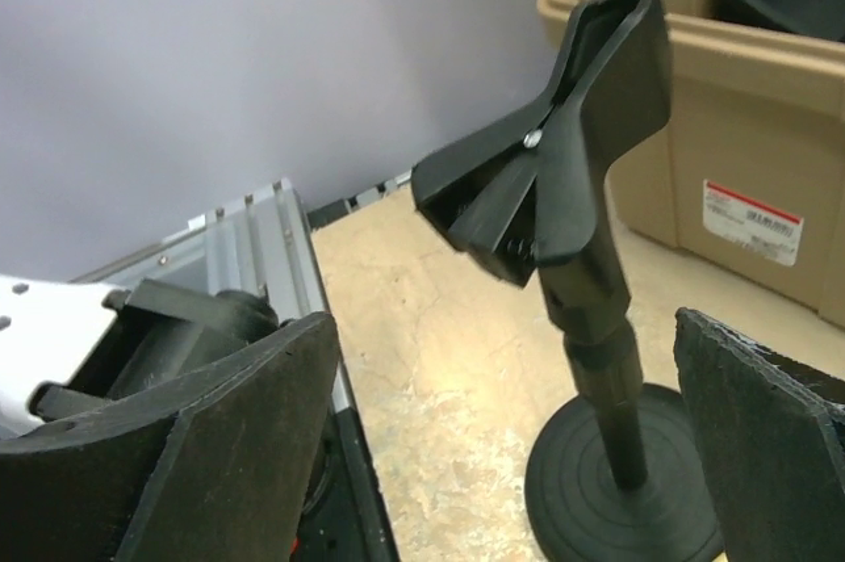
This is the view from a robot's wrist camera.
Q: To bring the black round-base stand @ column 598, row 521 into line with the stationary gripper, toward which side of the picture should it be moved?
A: Left.
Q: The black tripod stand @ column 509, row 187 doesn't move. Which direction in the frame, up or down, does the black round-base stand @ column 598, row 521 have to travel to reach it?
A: Up.
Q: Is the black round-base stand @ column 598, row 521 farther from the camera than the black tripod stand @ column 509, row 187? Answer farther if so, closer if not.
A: Farther.
